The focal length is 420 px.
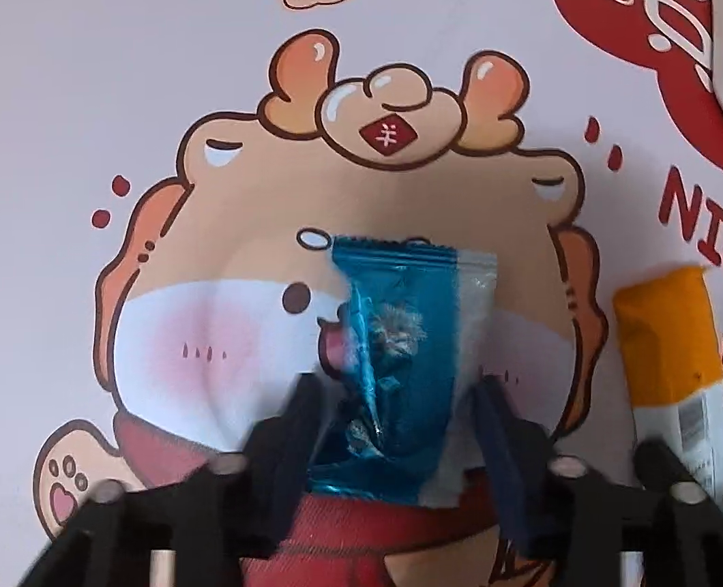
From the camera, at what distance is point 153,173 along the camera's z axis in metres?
0.14

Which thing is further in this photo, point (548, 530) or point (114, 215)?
point (114, 215)

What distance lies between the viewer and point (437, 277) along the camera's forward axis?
115 mm

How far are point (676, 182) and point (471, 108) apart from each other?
0.326ft

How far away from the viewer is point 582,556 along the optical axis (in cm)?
5.0

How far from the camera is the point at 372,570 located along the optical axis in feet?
0.40

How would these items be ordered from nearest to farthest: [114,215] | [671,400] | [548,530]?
1. [548,530]
2. [671,400]
3. [114,215]

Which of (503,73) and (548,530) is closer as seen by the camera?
(548,530)

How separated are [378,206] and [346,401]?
0.209 ft

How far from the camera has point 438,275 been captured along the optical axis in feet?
0.38

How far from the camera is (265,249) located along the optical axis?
0.14m

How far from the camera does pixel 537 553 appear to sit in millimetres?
64

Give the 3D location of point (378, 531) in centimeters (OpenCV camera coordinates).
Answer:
(0.4, 7.9, 12.4)

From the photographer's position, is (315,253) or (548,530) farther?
(315,253)

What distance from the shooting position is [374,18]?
148mm

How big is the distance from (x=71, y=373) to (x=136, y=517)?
9.0 centimetres

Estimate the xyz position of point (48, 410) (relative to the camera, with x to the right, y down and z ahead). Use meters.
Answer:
(-0.124, 0.046, 0.127)

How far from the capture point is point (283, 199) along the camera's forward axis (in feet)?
0.45

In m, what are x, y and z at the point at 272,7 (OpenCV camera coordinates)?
(-0.041, -0.123, 0.148)

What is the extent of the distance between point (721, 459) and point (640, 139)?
0.14 meters

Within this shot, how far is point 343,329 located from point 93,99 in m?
0.15

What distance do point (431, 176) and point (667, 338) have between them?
0.10 meters

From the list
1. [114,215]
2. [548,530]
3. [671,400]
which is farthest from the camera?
[114,215]
